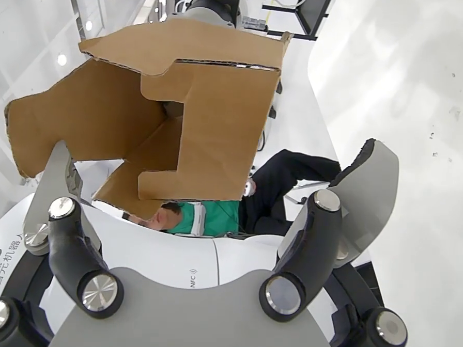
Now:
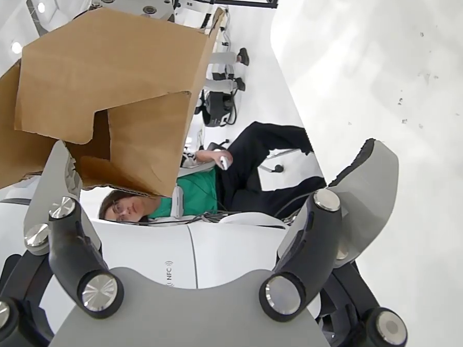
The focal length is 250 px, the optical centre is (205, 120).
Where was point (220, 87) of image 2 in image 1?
hidden
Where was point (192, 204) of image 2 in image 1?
[213, 225]
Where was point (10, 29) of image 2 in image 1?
[58, 42]
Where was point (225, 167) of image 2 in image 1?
[248, 193]
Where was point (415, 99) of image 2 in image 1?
[446, 134]
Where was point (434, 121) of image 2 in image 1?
out of view
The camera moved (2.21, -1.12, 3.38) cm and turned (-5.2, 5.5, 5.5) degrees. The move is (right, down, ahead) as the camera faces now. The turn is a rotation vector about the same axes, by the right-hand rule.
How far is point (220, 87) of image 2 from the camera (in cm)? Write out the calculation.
Match in image 1: hidden, so can't triangulate
Estimated depth ≈ 311.2 cm
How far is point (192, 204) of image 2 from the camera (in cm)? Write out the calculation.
Match in image 1: (213, 225)
Lens distortion: small
With the camera's turn undone = (213, 225) rotated by (5.2, -5.5, -5.5) degrees = (198, 199)
Disparity in x = 198 - 192 = 6 px, too small to triangulate
Estimated depth ≈ 122.7 cm
